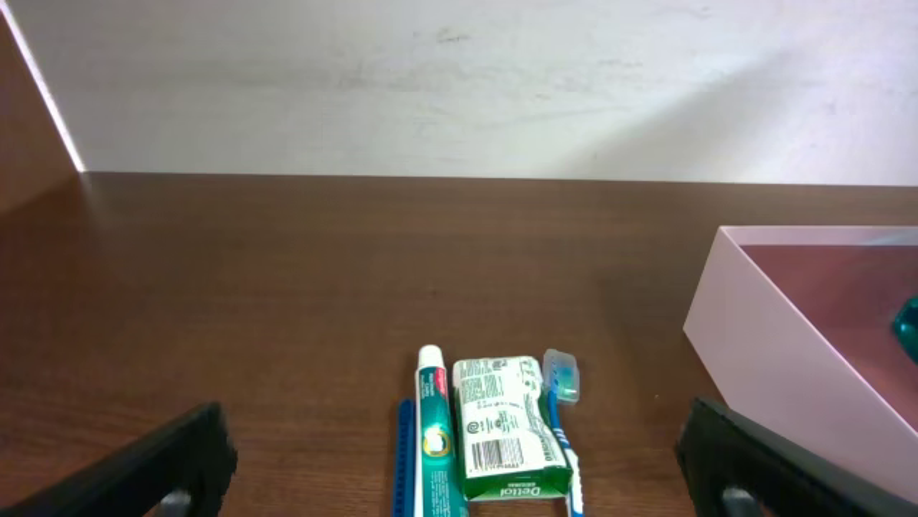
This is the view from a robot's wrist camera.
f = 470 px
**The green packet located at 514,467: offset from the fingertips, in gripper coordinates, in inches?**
right 1.1; down 4.9; forward 3.7

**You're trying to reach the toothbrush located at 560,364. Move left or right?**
right

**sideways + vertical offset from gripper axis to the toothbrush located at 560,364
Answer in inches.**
right 2.7; down 5.2

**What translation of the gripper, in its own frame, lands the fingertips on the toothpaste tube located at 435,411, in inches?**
left 0.6; down 5.1; forward 5.4

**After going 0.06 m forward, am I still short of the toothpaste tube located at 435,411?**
yes

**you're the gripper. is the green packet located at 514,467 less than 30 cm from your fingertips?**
yes

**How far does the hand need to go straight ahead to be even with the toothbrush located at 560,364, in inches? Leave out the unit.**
7.3

